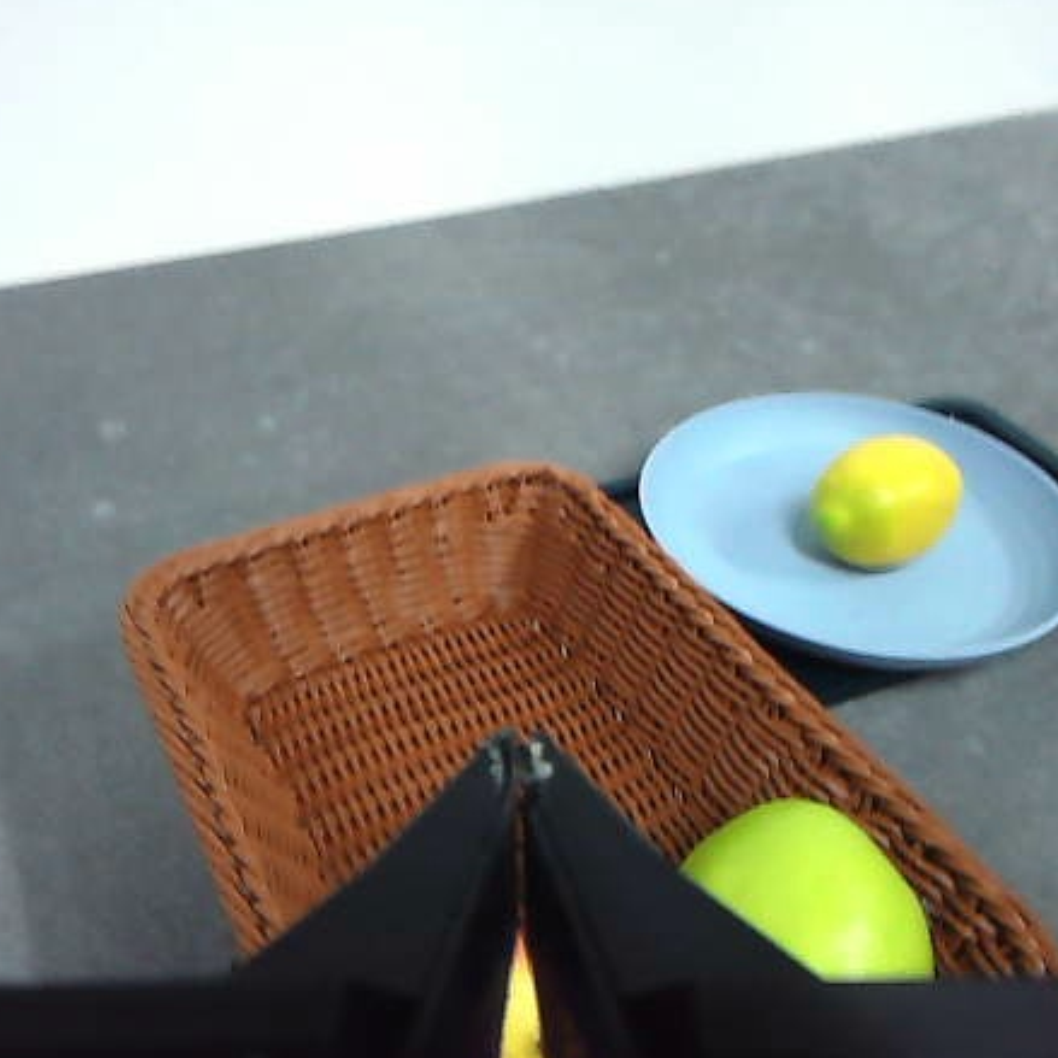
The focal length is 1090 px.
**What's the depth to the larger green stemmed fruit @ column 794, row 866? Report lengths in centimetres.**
approx. 29.3 centimetres

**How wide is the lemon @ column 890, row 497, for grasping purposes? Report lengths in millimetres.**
approx. 67 millimetres

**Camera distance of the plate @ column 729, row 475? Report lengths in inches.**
approx. 22.0 inches

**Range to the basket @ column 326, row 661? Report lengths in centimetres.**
approx. 44.3 centimetres

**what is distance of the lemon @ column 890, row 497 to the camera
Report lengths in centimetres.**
approx. 47.5 centimetres

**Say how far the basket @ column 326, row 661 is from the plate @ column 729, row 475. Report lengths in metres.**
approx. 0.234 metres

